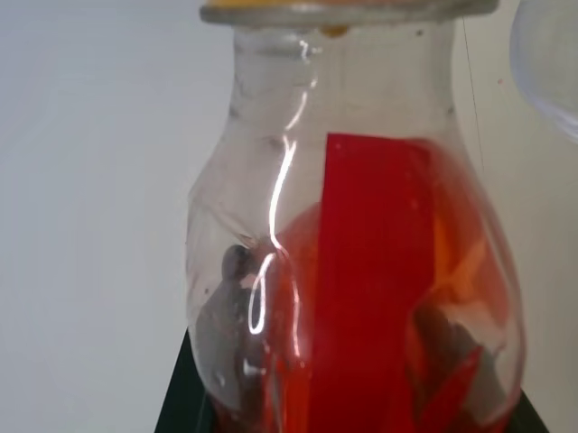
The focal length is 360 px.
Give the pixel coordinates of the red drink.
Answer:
(378, 289)

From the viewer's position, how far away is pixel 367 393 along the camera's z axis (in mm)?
55

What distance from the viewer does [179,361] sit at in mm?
66

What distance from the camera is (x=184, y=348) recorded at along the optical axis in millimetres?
68

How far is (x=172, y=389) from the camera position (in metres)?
0.063

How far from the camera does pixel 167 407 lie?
0.063 meters

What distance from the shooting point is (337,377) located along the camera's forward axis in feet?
0.192
